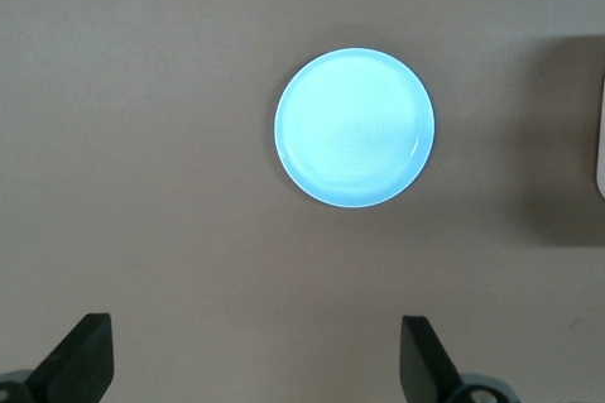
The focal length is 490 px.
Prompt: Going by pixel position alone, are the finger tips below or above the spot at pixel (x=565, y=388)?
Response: above

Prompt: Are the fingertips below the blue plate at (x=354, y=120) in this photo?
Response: yes

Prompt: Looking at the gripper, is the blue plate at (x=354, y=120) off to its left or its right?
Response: right

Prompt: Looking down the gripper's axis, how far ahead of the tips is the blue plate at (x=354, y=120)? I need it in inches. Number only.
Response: 16.7

